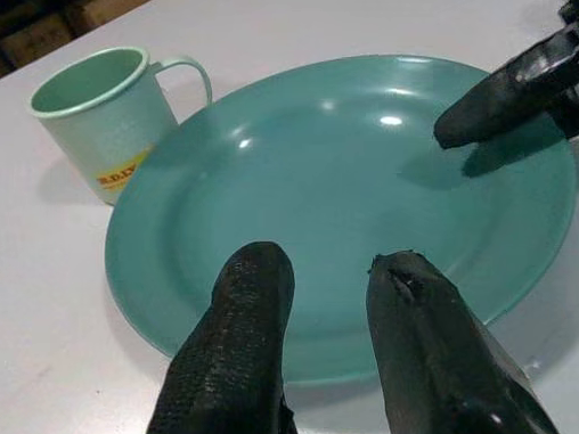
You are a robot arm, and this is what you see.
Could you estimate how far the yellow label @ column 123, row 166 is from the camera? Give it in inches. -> 11.5 inches
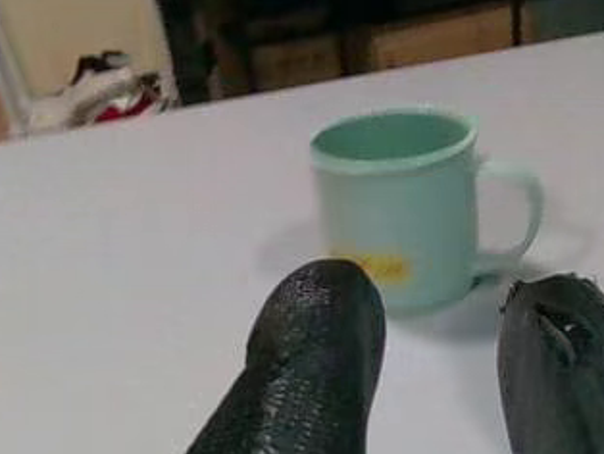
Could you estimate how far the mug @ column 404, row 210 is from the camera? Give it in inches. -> 13.9 inches
